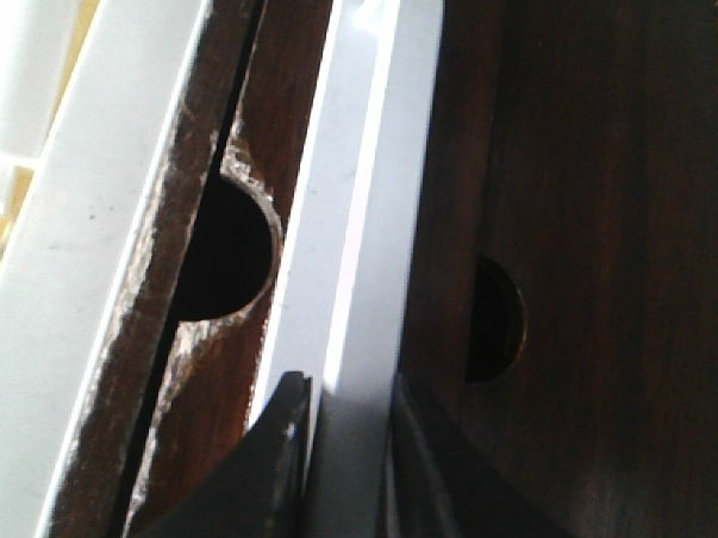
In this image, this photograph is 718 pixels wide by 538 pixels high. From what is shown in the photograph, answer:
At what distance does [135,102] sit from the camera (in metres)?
0.161

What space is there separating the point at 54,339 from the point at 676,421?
18.4cm

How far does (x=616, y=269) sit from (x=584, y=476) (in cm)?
6.7

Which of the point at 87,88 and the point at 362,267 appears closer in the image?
the point at 362,267

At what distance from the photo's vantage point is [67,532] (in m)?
0.131

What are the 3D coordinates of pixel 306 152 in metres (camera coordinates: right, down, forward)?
(-0.013, -0.030, 0.149)

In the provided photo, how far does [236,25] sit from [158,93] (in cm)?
3.2

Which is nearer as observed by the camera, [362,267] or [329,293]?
[362,267]

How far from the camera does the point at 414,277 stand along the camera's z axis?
0.536 ft

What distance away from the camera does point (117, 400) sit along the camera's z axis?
0.455 feet

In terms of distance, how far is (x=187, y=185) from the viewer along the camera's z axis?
6.05 inches

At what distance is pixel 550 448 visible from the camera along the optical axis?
174 mm

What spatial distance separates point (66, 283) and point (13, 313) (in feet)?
0.042

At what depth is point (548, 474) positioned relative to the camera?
0.563 ft

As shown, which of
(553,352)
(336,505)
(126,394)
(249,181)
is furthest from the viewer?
(553,352)

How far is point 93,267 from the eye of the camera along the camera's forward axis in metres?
0.148

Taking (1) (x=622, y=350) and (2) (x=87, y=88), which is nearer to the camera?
(2) (x=87, y=88)

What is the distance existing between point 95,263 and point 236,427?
5.4 centimetres

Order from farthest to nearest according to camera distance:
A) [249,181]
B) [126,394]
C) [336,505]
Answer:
[249,181] > [126,394] > [336,505]

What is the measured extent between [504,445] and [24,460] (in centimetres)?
12.2

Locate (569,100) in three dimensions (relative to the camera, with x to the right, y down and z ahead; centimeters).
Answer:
(7.4, -5.9, 20.6)

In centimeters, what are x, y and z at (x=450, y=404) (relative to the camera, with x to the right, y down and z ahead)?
(2.5, 3.6, 15.9)

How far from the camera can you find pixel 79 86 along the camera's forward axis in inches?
6.16
